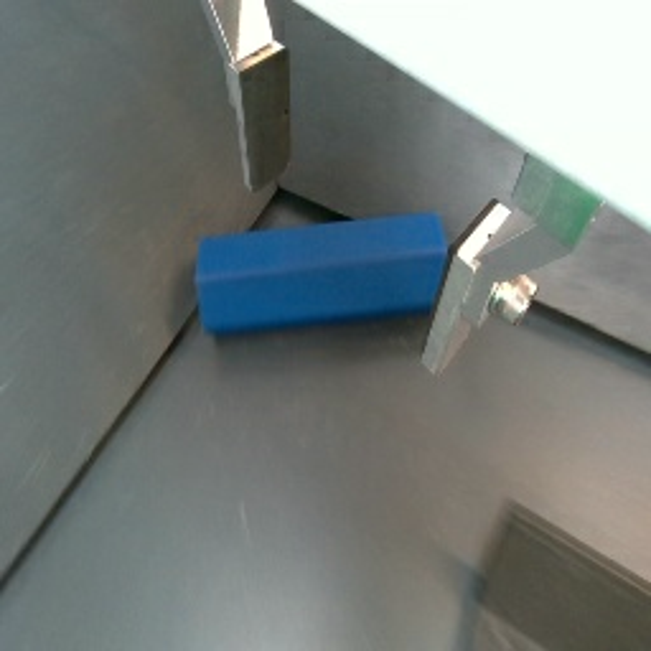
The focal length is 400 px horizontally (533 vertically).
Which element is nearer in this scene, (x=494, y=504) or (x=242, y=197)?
(x=494, y=504)

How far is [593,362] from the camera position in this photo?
24.8 centimetres

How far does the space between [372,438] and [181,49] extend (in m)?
0.236

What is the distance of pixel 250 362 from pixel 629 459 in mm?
223

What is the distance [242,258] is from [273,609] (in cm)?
14.2

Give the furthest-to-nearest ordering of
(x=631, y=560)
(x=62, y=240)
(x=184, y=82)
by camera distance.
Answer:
(x=184, y=82), (x=62, y=240), (x=631, y=560)

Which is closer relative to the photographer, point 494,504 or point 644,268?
point 494,504

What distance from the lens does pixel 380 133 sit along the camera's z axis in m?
0.288

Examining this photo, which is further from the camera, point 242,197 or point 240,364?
point 242,197

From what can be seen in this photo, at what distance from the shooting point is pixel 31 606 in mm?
197

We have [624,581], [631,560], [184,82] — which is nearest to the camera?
[624,581]

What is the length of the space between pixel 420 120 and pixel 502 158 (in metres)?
0.058

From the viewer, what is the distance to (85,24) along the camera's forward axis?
238 millimetres

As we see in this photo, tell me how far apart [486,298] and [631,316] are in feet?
0.628

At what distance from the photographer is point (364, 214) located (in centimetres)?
29.6

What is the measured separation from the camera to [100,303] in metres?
0.233

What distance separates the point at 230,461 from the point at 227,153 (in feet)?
0.554

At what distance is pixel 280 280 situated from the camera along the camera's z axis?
0.771 feet

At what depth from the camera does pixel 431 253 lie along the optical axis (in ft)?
0.766

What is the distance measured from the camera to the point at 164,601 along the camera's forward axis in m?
0.196

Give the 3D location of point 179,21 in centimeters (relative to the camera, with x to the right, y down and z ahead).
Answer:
(-9.7, -16.1, 27.7)

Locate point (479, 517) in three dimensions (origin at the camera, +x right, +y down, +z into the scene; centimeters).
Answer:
(8.5, 7.5, 20.8)

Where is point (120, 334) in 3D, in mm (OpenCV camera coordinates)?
(-119, 3, 239)
